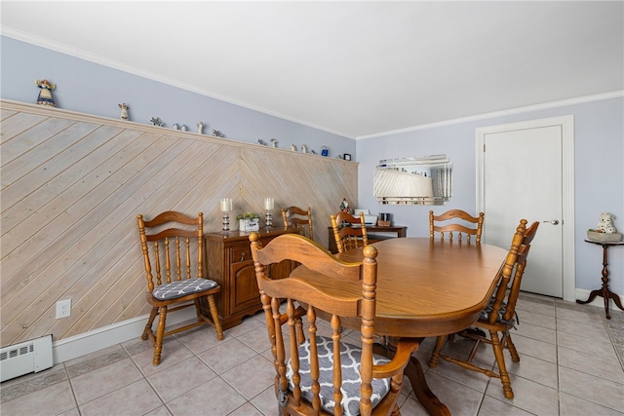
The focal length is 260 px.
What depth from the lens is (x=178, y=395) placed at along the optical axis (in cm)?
163

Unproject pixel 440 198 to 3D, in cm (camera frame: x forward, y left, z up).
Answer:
(392, -191, 15)

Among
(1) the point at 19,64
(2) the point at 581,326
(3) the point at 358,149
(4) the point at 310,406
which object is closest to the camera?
(4) the point at 310,406

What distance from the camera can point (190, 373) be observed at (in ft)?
6.00

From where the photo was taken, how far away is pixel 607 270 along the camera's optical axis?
2820 millimetres

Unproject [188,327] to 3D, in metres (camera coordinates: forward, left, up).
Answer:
(2.19, 1.03, -1.00)

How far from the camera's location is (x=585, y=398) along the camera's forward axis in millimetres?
1569

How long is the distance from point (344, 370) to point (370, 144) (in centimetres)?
414

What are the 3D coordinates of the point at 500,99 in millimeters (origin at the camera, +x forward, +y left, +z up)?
(3021, -2168, 1244)

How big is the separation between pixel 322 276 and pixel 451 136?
3403 mm

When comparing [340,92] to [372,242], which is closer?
[340,92]

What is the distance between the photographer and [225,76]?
8.10 ft

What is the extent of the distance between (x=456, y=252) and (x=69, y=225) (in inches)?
117

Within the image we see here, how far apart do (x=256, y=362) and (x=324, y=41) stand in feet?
7.92

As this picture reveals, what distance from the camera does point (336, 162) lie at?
14.2 ft

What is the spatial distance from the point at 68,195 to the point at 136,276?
0.82 m

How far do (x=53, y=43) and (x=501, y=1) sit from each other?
3.04 m

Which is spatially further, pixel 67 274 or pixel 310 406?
pixel 67 274

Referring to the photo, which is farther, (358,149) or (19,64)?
(358,149)

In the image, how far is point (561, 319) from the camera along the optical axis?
2611mm

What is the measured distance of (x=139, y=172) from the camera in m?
2.32

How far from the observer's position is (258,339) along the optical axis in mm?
2275

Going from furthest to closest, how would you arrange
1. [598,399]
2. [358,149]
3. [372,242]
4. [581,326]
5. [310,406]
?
[358,149]
[372,242]
[581,326]
[598,399]
[310,406]
